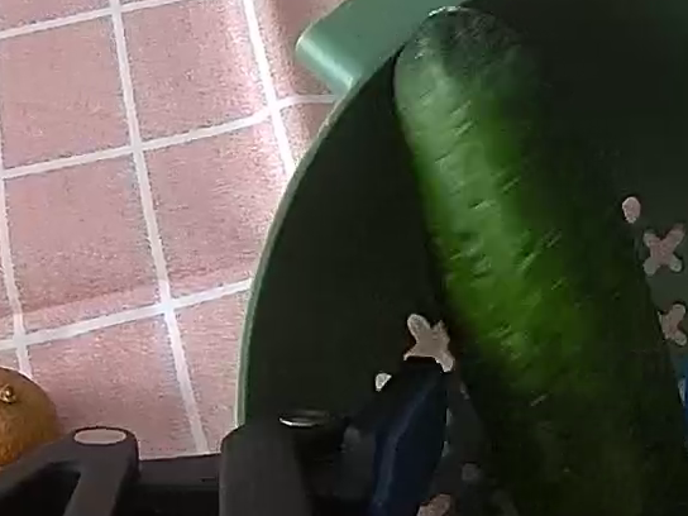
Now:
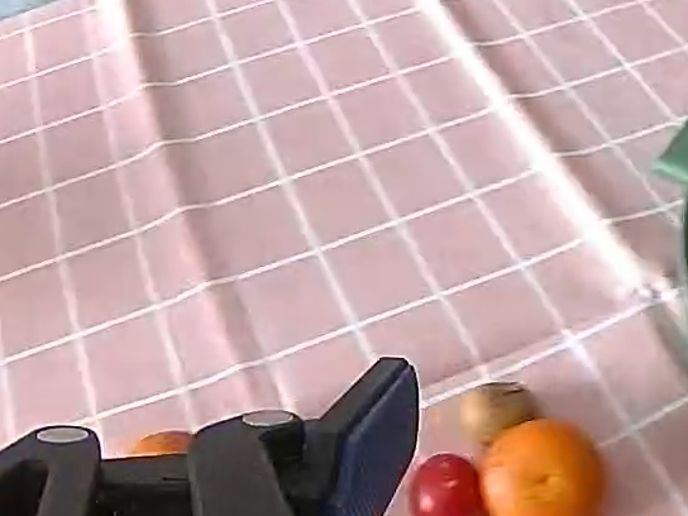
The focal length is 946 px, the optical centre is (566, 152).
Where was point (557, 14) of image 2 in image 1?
out of view
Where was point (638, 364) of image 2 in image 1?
hidden
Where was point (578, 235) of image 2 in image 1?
[244, 115]
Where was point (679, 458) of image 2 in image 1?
out of view
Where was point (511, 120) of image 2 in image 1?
out of view
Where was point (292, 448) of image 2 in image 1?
on the gripper
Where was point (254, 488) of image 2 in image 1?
on the gripper
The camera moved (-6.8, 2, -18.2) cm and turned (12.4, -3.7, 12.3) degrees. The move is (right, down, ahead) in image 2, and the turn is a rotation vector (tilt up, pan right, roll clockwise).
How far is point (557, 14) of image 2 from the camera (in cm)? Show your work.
Match in image 1: out of view, so can't triangulate
Depth by eye ~ 52.8 cm
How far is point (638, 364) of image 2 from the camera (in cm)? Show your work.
Match in image 1: hidden, so can't triangulate
Depth by eye ~ 37.0 cm
